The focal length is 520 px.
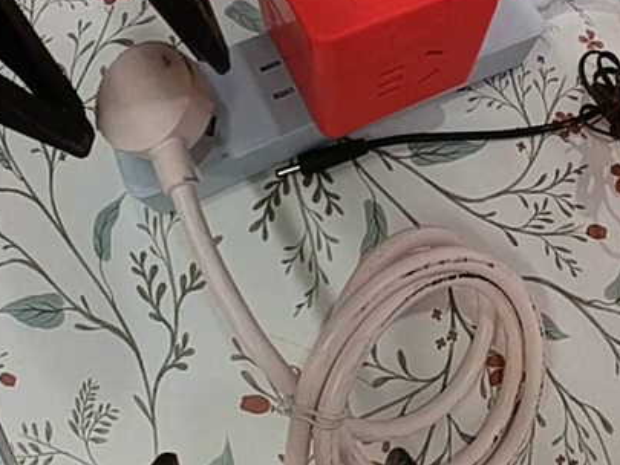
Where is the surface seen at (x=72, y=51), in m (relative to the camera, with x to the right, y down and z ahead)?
(-0.112, -0.086, 0.220)

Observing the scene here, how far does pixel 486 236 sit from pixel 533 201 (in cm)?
2.5

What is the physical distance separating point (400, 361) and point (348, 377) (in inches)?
2.02

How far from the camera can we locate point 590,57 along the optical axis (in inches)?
8.14

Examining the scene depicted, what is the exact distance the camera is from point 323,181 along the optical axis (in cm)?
19.9

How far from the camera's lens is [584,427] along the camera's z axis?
171mm

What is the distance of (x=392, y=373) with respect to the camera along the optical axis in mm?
181

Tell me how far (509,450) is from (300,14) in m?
0.158

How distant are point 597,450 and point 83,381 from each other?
0.657 feet

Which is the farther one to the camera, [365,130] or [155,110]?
[365,130]

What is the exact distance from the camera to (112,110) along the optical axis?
0.148 metres

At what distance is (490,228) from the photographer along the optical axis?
0.191 m

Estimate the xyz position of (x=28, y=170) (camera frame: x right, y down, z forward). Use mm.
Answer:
(-124, -27, 206)

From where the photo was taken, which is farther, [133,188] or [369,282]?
[133,188]

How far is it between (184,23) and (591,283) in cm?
17.1

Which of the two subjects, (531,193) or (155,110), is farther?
(531,193)

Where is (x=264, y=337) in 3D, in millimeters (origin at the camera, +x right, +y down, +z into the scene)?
(-13, 29, 143)

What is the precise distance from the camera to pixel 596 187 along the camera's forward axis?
19.3cm

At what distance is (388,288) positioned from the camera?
138 millimetres

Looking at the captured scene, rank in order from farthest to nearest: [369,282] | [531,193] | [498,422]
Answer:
[531,193], [498,422], [369,282]

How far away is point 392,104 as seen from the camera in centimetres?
16.5

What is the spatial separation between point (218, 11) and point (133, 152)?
0.347 feet

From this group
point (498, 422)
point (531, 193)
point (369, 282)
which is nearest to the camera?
point (369, 282)
